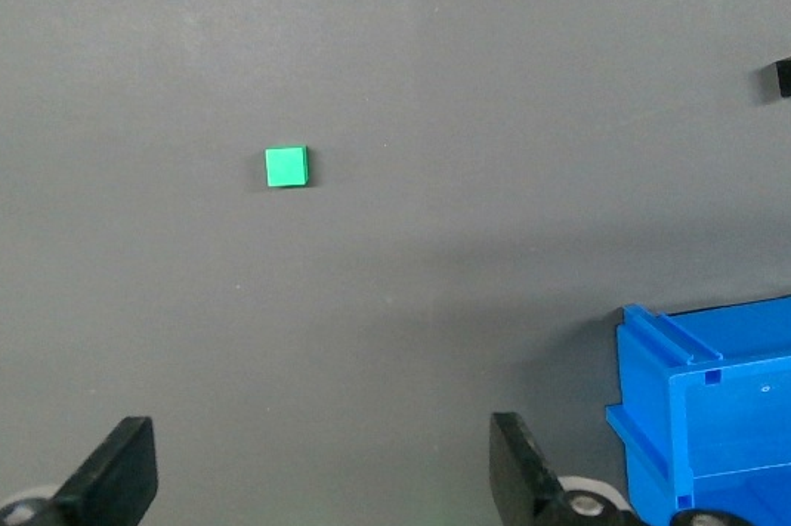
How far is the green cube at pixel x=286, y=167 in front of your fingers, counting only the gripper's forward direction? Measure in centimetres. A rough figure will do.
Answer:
39 centimetres forward.
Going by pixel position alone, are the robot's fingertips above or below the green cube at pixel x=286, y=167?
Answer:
In the image, the robot's fingertips are below the green cube at pixel x=286, y=167.
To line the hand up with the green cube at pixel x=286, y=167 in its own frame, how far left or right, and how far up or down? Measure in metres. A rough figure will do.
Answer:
Go 0.06 metres left and 0.09 metres up.
